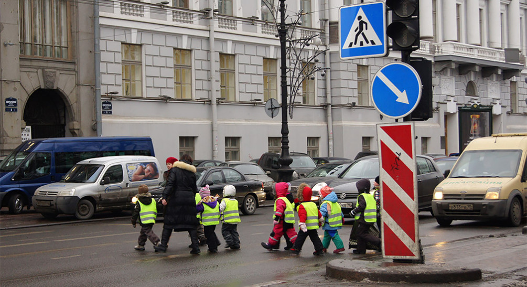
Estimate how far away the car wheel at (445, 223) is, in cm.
1717.2
